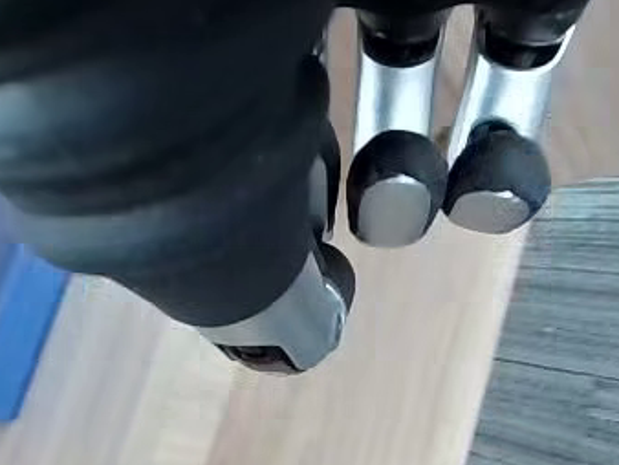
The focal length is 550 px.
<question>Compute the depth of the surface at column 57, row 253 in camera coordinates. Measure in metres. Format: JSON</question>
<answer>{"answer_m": 0.07}</answer>
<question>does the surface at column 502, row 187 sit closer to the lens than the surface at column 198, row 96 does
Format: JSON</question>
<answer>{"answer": false}</answer>
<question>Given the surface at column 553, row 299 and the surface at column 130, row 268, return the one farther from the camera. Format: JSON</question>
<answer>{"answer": "surface at column 553, row 299"}</answer>
